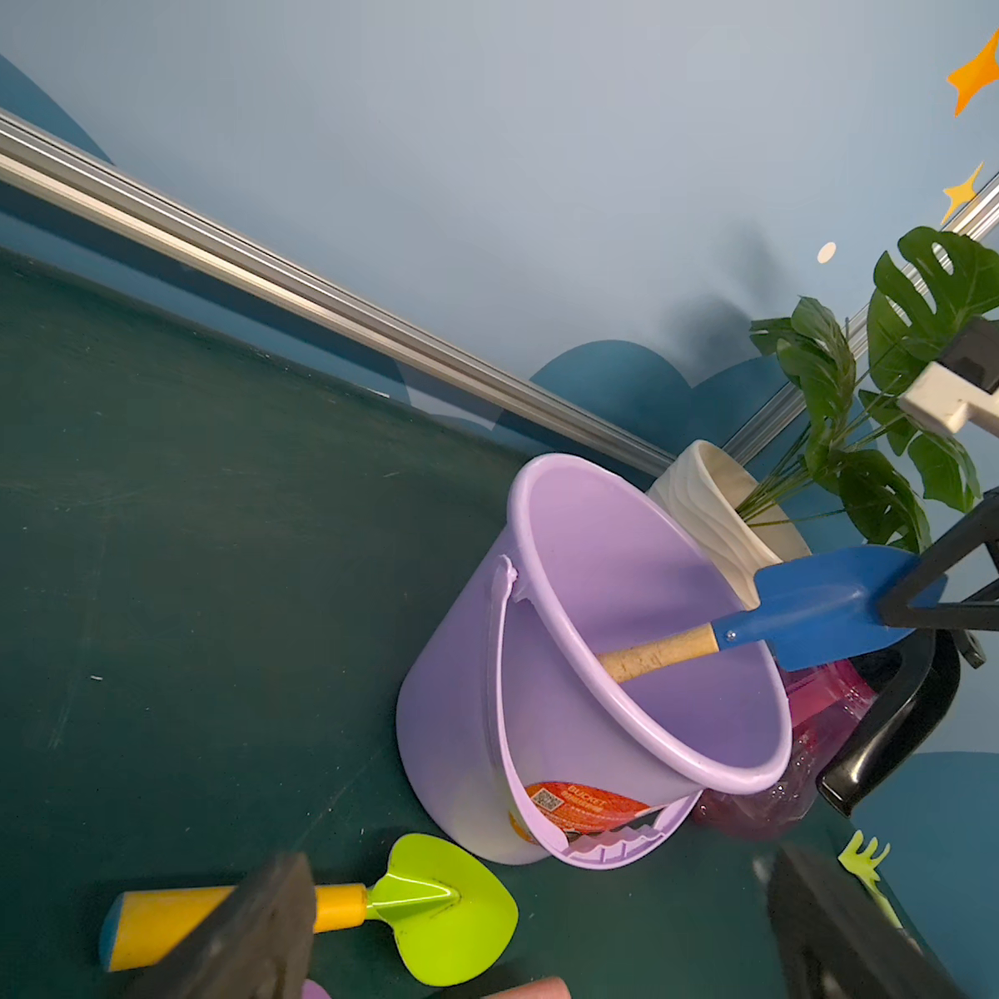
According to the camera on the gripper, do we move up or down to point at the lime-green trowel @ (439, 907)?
down
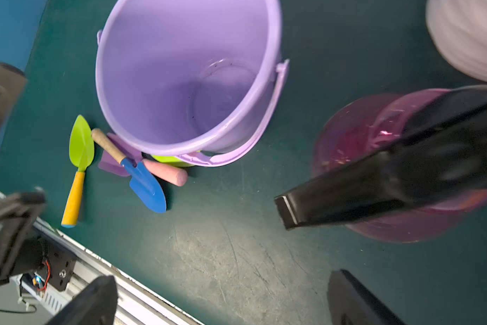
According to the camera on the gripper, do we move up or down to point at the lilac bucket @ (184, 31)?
up
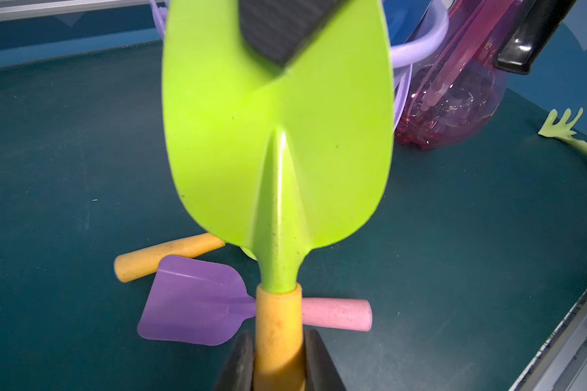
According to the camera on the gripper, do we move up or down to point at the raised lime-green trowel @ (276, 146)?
up
